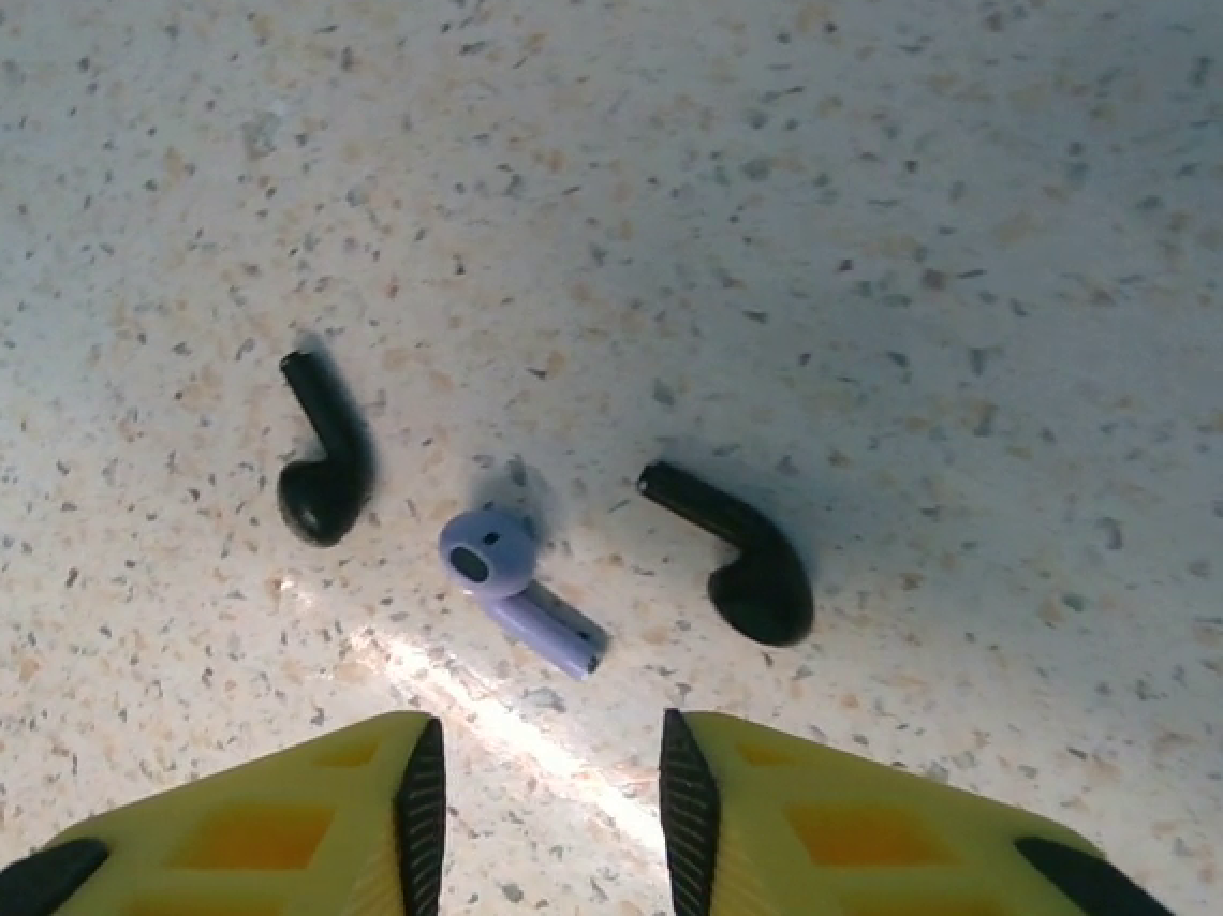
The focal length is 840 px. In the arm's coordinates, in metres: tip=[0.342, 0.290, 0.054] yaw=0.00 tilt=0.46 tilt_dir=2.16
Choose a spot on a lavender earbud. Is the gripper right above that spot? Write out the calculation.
Lavender earbud: at (511, 582)
Going straight down, the gripper lands at: (623, 636)
Gap right in the image ≈ -0.014 m
Gap up in the image ≈ 0.011 m
Image right, in the arm's axes = (cos(yaw), sin(yaw)) = (cos(0.00), sin(0.00)) = (1.000, 0.000)
Image up, in the arm's axes = (-sin(yaw), cos(yaw)) = (0.000, 1.000)
Move = gap right × image right + gap up × image up = -0.014 × (1.000, 0.000) + 0.011 × (0.000, 1.000) = (-0.014, 0.011) m
Goal = tip + move = (0.342, 0.290) + (-0.014, 0.011) = (0.328, 0.301) m
Distance to move = √((-0.014)² + 0.011²) = 0.018 m
Lined up (within 0.02 m)? 0.018 < 0.02, so yes
